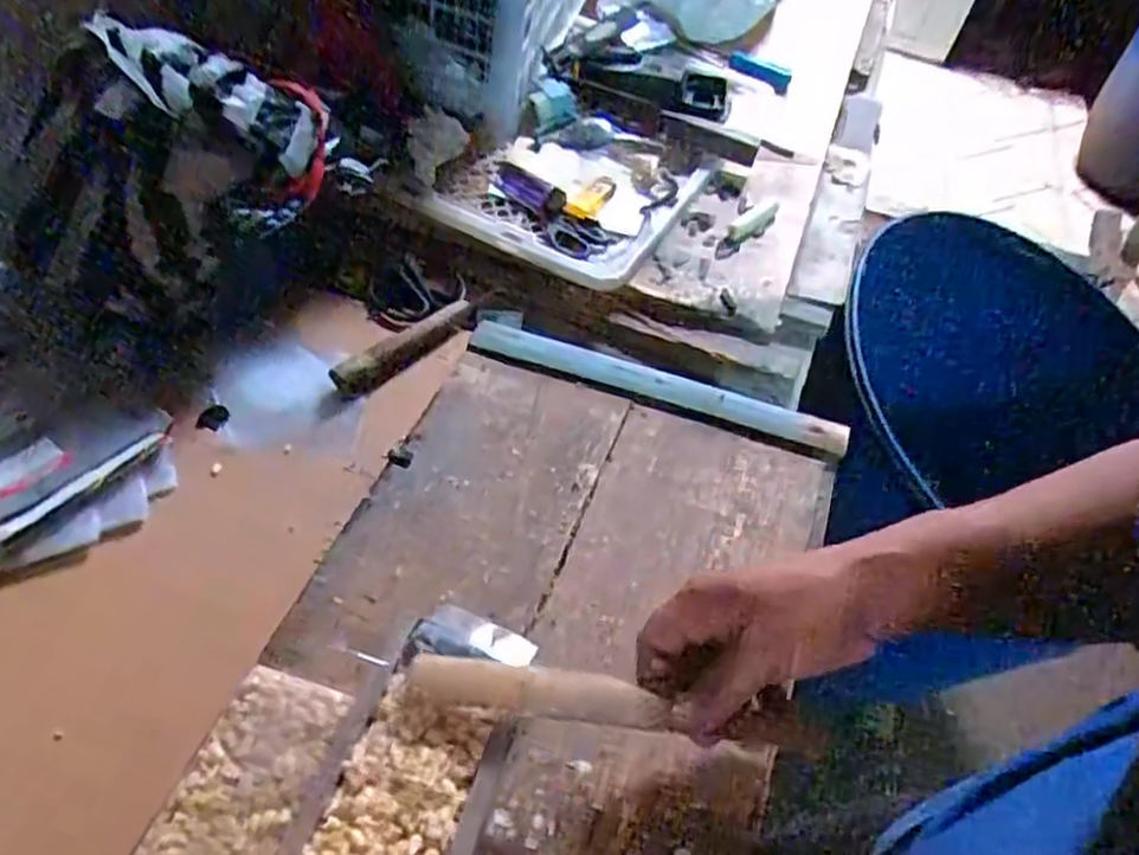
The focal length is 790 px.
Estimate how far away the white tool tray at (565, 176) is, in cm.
85.6
